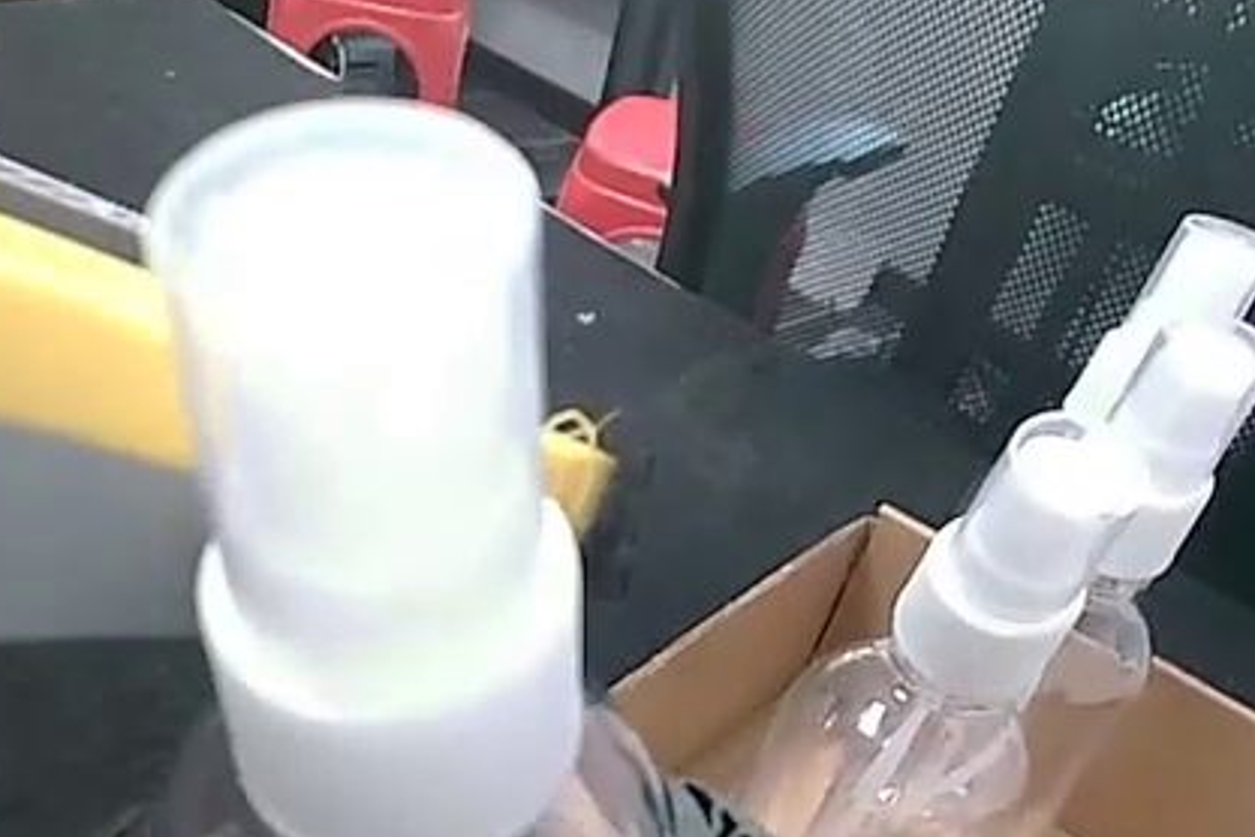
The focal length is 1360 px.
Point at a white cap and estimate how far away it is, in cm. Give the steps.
Pixel: (991, 597)
Edge pixels: (953, 521), (1083, 598)
Apparent size = sqrt((1083 - 953)^2 + (598 - 521)^2) = 151 px
True size ≈ 2.2 cm
Depth = focal length * true size / apparent size = 1360 * 2.2 / 151 = 19.8 cm
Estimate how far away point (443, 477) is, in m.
0.087
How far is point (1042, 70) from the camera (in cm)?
59.8
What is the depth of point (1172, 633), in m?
0.420
